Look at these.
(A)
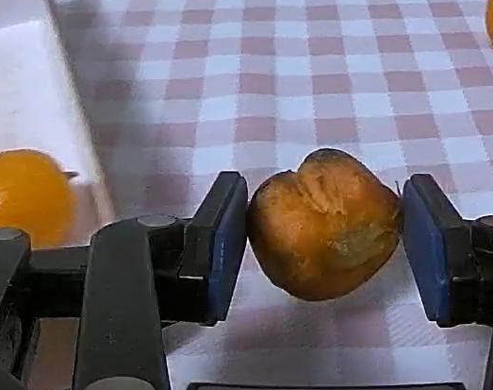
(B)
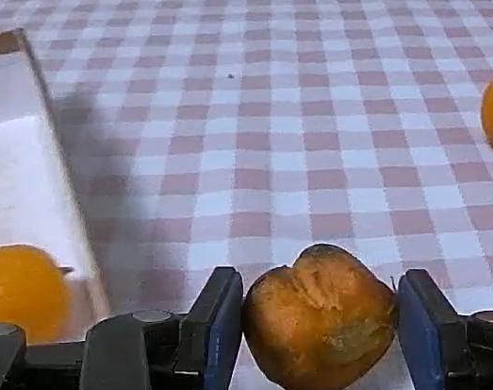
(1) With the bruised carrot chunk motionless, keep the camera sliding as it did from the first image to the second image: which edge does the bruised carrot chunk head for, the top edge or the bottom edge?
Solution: The bottom edge
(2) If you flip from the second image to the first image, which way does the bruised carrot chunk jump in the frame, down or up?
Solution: Up
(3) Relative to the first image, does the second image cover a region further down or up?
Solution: Up
